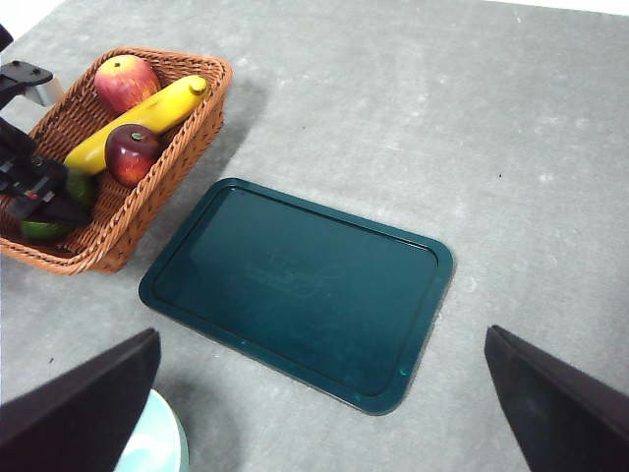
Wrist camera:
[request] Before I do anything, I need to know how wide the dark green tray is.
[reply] ~6.3 inches
